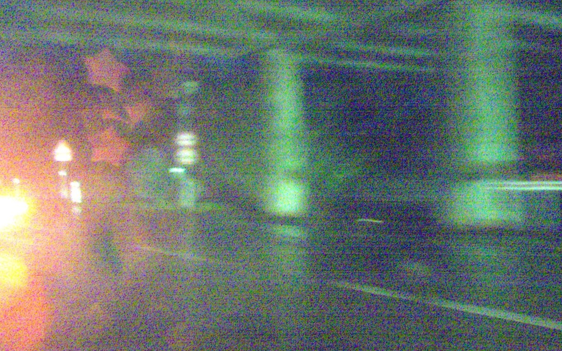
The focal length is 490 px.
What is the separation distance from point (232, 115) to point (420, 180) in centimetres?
1517

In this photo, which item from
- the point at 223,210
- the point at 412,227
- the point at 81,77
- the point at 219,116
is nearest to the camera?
the point at 412,227

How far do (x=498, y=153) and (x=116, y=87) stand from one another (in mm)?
29578

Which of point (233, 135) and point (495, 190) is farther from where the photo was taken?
point (233, 135)

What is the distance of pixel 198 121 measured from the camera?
110 ft

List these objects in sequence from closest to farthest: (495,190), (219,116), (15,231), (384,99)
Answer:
(15,231) → (495,190) → (384,99) → (219,116)

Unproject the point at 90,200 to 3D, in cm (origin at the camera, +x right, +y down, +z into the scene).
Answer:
(-954, 121, 2597)

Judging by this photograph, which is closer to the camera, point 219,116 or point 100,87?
point 219,116

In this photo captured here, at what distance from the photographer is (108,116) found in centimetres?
3285

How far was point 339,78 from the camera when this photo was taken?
90.2 feet

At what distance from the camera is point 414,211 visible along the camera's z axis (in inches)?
635

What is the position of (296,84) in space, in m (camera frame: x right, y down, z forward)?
(0.54, -2.92, 16.13)

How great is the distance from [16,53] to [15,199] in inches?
2117

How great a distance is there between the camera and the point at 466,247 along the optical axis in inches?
435

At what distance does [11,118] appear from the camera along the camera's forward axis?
4514cm

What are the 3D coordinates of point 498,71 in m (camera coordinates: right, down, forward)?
(5.03, -2.33, 10.80)

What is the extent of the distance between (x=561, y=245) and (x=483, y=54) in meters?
4.61

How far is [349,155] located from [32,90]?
110 feet

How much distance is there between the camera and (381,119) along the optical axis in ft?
78.2

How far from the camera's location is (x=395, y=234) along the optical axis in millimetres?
10837

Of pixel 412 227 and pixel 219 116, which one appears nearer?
pixel 412 227

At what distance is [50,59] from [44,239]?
135 feet

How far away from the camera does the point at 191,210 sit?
18674mm
